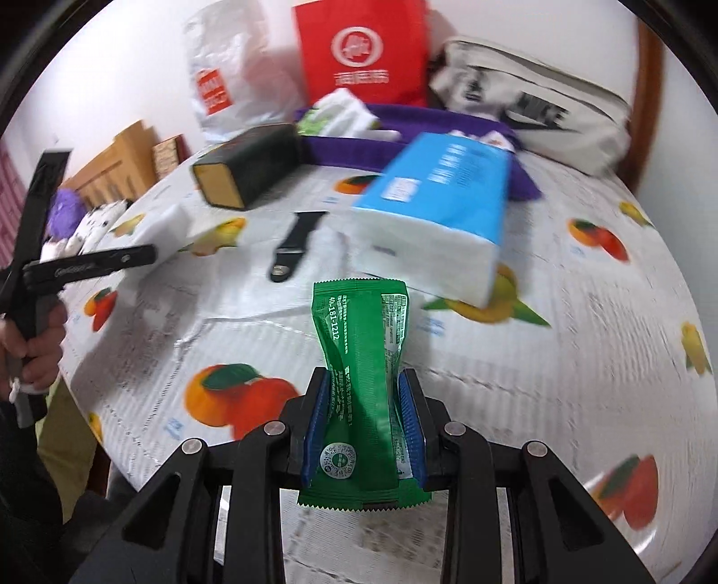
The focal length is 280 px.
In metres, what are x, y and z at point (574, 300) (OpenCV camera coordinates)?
(0.157, -0.004, 0.164)

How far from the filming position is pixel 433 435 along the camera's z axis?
2.85 inches

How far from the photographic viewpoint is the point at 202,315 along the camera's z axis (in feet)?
0.599

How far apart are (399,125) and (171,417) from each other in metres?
0.491

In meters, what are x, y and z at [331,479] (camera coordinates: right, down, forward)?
(-0.012, 0.063, 0.086)

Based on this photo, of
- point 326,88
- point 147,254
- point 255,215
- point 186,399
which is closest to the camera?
point 186,399

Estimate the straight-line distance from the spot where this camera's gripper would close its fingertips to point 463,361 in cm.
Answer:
5.7

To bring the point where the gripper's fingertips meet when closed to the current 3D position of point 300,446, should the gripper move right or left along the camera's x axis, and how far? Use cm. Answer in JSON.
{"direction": "left", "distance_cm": 1.9}

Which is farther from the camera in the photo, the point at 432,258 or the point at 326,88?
the point at 326,88

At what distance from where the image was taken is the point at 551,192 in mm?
257

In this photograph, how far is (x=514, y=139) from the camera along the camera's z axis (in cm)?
30.8

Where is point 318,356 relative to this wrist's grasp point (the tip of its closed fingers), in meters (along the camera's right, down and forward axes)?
(-0.028, -0.007, 0.027)

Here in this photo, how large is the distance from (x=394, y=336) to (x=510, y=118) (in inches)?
16.35

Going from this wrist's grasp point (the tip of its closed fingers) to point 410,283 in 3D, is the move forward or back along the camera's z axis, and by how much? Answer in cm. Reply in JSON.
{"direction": "forward", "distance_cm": 5.0}

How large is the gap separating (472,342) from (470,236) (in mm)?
61

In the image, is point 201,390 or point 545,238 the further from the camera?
point 545,238

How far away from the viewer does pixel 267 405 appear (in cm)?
14.0

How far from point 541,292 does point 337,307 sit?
0.147 m

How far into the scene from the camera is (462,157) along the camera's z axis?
18.0 cm

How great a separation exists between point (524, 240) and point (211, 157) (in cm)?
32.9

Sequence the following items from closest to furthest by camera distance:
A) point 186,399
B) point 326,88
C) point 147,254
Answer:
point 186,399
point 147,254
point 326,88

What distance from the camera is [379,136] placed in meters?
0.310

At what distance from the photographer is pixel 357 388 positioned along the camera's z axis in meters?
0.108

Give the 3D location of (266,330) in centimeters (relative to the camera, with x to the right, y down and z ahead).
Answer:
(-6.3, 1.6, 17.0)

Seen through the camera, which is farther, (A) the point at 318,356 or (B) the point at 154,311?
(B) the point at 154,311

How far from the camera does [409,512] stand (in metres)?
0.100

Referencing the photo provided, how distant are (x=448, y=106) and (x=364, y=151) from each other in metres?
0.271
